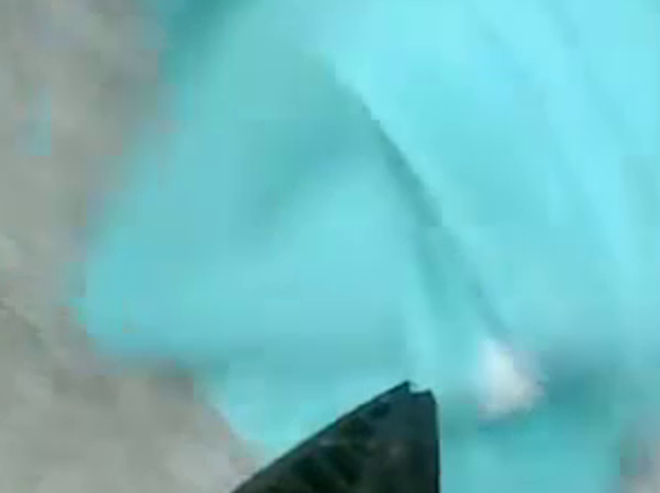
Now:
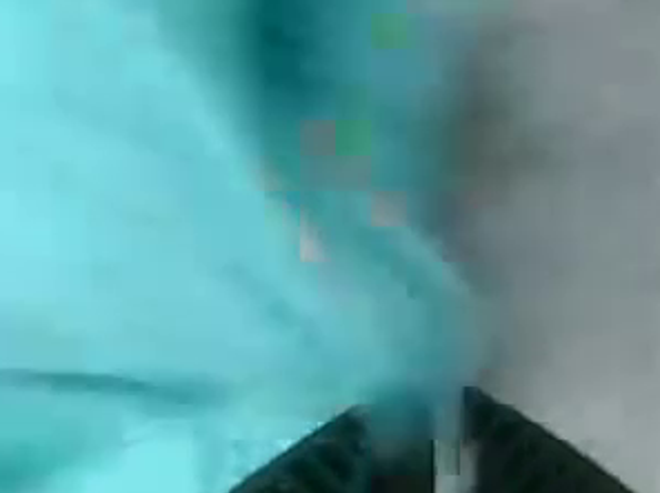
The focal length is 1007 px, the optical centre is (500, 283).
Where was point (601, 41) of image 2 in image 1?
out of view
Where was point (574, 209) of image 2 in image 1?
out of view
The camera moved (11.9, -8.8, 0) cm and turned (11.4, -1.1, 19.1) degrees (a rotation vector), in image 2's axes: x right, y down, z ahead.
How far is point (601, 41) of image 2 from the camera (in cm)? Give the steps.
Same point in image 1: out of view, so can't triangulate
Depth ≈ 17.7 cm
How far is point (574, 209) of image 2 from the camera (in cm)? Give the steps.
Same point in image 1: out of view, so can't triangulate
Depth ≈ 18.1 cm
